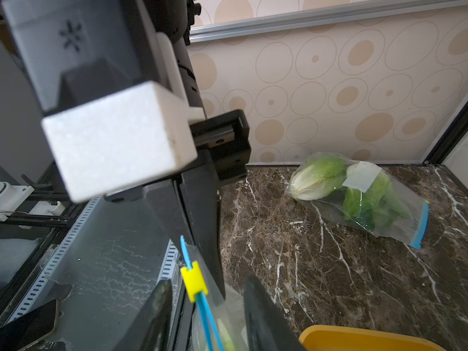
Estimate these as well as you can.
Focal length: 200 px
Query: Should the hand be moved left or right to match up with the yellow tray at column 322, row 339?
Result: For the yellow tray at column 322, row 339, it's right.
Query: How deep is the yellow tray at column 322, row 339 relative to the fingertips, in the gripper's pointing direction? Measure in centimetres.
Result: Approximately 14.1 cm.
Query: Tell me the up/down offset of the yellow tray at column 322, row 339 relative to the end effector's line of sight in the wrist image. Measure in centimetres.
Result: Estimate: 33.2 cm down.
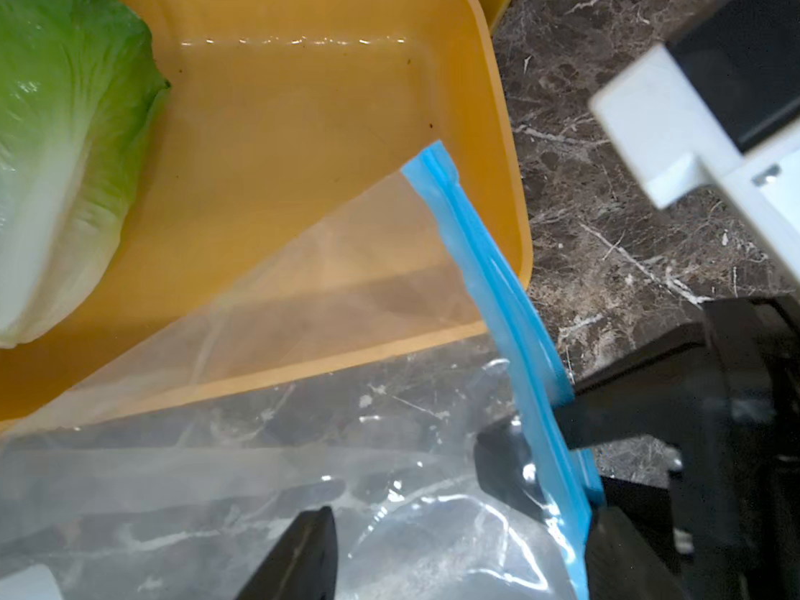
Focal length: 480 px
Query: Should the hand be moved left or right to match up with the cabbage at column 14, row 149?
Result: For the cabbage at column 14, row 149, it's left.
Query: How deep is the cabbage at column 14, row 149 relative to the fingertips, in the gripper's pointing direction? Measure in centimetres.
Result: Approximately 16.6 cm.
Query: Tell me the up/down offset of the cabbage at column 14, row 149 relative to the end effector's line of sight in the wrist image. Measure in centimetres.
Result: Estimate: 3.0 cm up.
